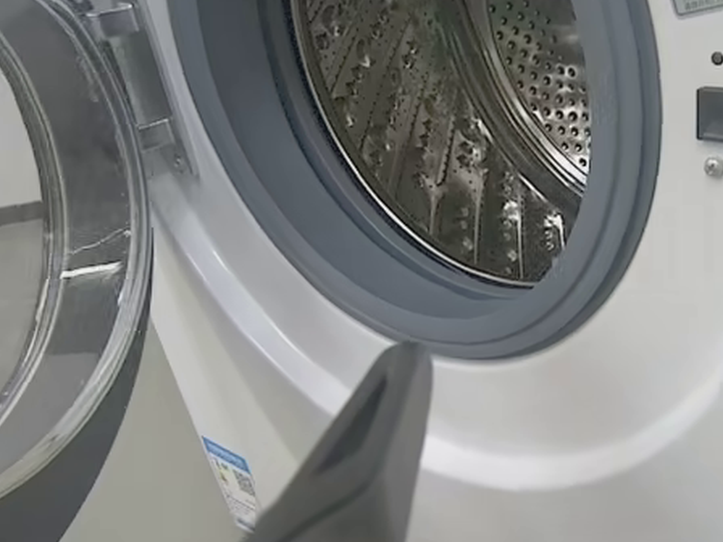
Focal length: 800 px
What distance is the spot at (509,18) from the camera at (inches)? 25.7 in
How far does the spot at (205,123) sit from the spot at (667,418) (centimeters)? 33.5 cm
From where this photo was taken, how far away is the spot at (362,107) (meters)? 0.592 m
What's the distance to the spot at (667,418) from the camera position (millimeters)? 358 mm
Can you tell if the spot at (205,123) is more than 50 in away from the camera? no
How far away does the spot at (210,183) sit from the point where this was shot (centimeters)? 56.5 cm
